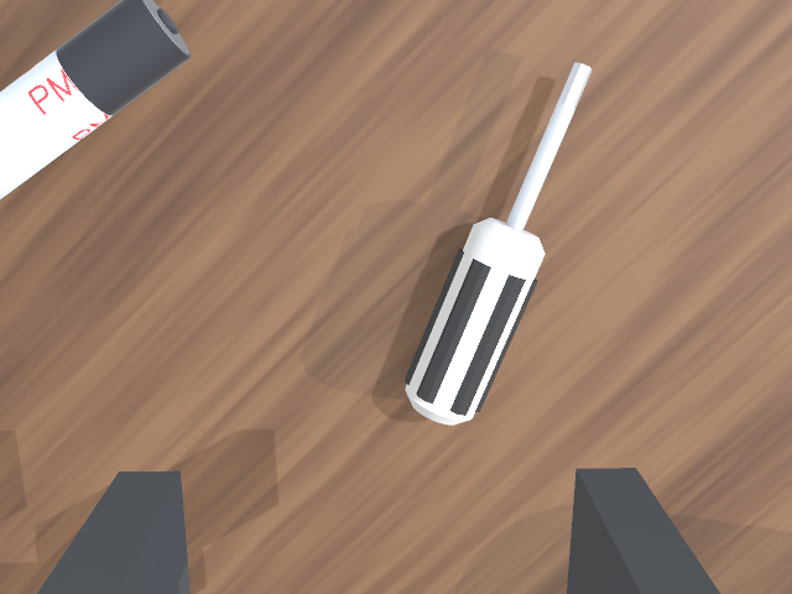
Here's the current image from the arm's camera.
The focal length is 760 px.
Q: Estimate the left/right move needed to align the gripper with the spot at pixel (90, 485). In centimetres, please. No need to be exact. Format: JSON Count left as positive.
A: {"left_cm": 8}
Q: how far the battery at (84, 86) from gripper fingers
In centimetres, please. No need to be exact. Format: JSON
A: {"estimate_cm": 12}
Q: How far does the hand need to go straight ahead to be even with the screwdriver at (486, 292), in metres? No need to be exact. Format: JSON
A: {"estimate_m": 0.07}
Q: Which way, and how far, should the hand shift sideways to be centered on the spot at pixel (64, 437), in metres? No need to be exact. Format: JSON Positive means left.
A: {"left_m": 0.09}
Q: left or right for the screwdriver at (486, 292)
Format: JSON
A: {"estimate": "right"}
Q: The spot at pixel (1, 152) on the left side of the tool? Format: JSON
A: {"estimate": true}
